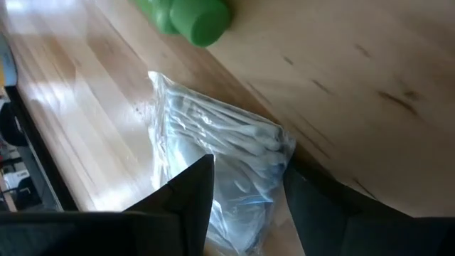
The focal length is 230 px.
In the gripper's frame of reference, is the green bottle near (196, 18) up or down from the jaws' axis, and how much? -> 2.6 inches up
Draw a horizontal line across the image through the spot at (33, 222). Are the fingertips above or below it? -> above
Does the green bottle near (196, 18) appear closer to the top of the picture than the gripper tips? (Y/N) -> Y
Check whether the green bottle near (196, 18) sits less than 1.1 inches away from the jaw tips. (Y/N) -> N
